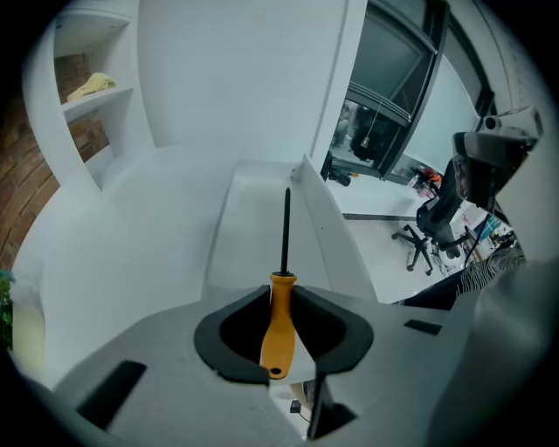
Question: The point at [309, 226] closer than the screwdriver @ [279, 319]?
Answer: No.

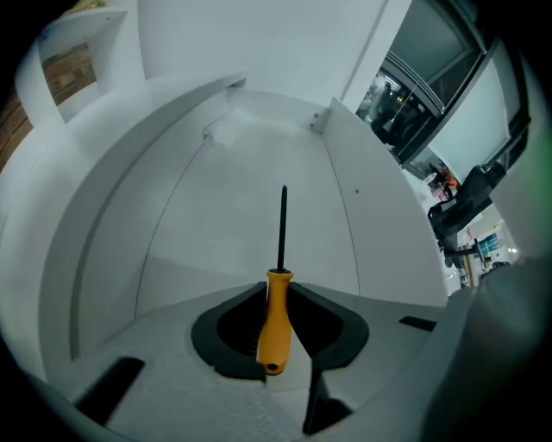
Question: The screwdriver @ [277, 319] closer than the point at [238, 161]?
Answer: Yes.

